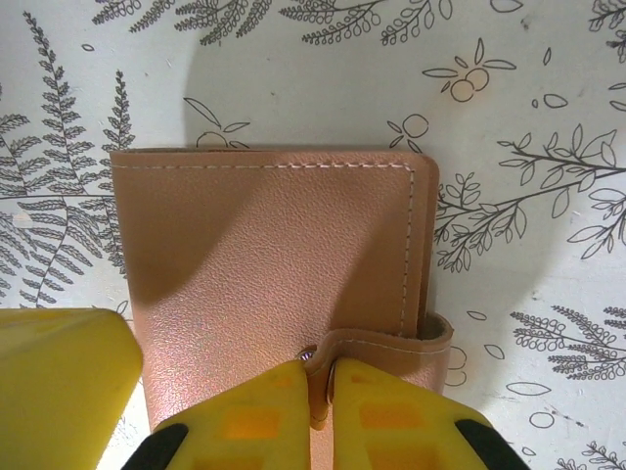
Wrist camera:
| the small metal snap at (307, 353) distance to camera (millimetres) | 93 |
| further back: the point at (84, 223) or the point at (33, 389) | point at (84, 223) |
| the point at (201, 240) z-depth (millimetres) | 88 |
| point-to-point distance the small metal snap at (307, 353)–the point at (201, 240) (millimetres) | 37 |
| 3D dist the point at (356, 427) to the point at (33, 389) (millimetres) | 54 |
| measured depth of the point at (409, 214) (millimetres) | 81 |
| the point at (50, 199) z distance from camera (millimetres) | 113 |
